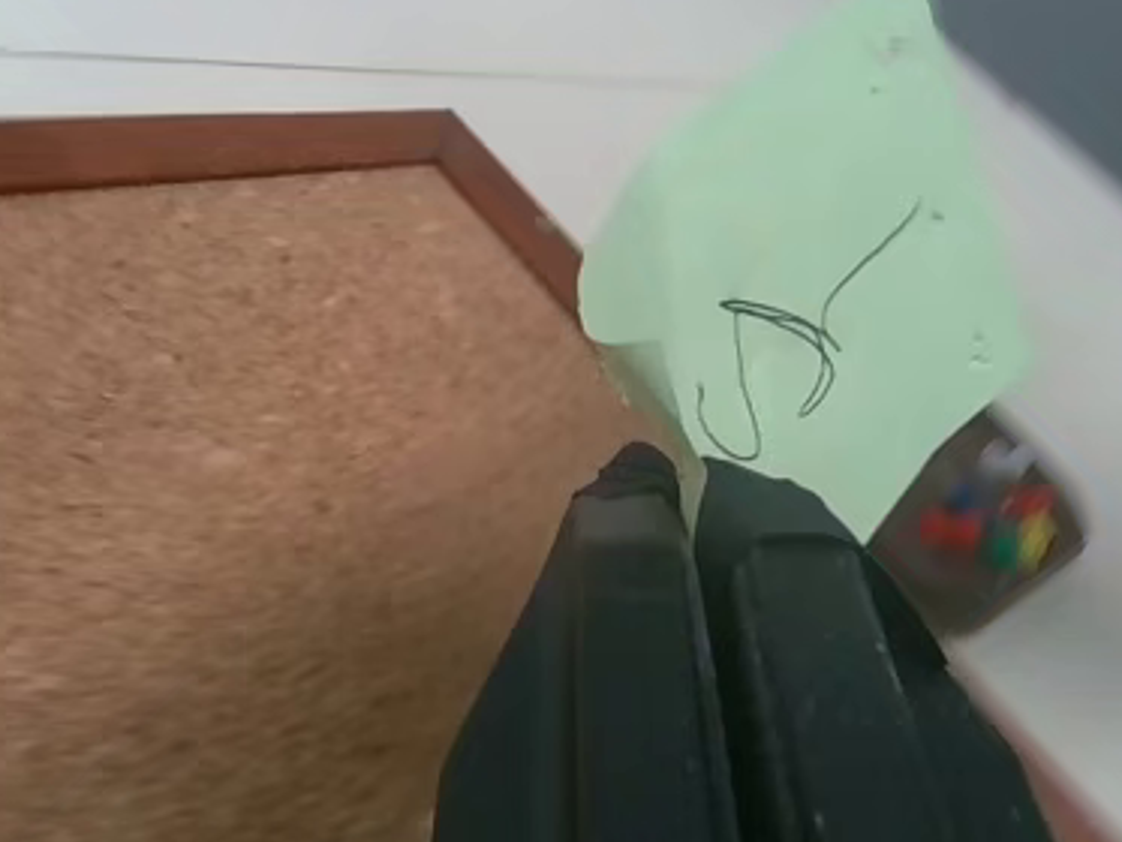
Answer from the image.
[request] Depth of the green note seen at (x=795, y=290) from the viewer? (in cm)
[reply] 12.4
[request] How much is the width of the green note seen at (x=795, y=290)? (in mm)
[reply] 45
